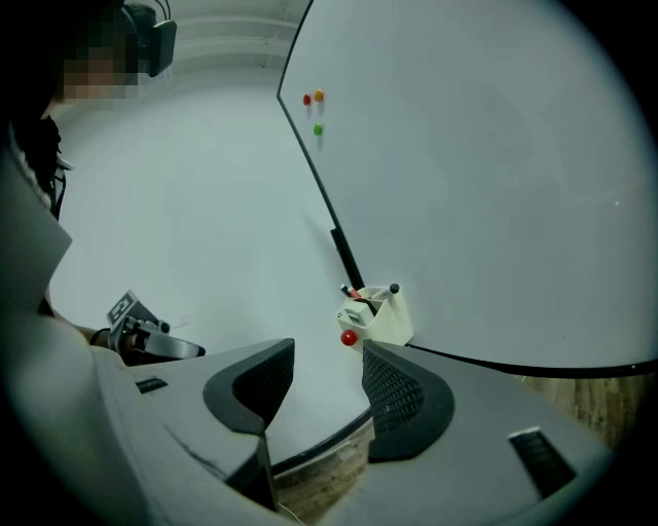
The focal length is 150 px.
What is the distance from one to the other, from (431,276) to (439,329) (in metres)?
0.100

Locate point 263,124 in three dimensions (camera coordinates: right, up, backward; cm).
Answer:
(-45.9, 96.1, -83.1)

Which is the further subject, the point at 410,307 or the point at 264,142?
the point at 264,142

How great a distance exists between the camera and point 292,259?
2.557 ft

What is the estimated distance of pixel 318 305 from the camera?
0.793 metres

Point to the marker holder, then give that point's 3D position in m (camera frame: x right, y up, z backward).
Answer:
(378, 320), at (0.080, -0.094, -0.235)

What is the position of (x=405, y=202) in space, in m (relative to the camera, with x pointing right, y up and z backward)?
(0.114, 0.088, -0.210)

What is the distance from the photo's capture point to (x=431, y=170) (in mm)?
159

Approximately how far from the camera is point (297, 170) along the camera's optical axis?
88.3 centimetres

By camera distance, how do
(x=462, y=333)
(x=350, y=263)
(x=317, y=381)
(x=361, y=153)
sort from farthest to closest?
(x=317, y=381) > (x=350, y=263) > (x=361, y=153) > (x=462, y=333)

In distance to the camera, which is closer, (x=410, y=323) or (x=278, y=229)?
(x=410, y=323)

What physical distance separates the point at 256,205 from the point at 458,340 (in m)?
0.906

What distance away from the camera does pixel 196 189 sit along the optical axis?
61.2 cm

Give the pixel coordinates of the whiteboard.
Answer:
(492, 184)

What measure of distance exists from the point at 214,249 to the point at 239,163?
51.1 centimetres

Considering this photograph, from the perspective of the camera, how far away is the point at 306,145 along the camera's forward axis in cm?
37.2

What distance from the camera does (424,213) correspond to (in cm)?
19.2

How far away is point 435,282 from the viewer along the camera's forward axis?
0.688ft

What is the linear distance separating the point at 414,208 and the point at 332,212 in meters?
0.218

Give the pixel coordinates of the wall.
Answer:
(186, 205)
